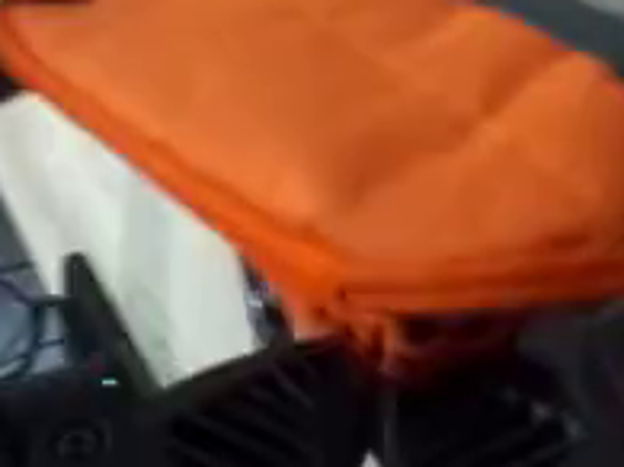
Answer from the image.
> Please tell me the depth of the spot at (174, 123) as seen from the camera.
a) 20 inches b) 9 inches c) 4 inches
b
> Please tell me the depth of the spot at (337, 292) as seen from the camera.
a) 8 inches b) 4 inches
a
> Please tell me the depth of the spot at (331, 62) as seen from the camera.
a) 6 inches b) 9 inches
b
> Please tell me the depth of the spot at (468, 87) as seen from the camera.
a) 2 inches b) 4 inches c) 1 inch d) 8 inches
d
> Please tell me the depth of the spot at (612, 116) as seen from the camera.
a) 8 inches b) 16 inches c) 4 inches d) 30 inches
a
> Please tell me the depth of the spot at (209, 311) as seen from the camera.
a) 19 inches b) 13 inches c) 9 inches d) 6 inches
a
